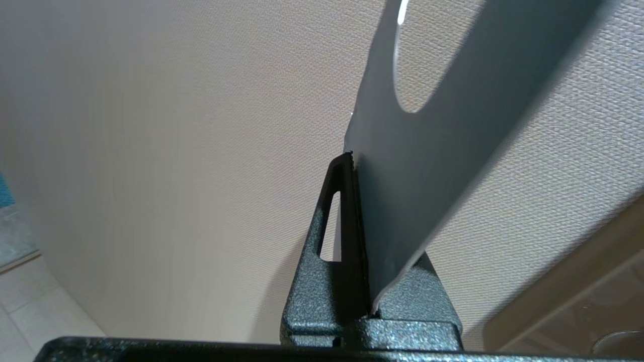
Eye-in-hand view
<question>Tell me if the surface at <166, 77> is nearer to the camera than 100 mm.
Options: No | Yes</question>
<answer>No</answer>
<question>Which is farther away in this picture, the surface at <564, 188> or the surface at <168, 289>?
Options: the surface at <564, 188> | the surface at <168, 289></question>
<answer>the surface at <168, 289></answer>
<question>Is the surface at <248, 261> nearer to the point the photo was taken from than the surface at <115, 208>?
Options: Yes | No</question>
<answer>Yes</answer>
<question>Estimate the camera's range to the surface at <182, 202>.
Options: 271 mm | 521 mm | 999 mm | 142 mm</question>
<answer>271 mm</answer>
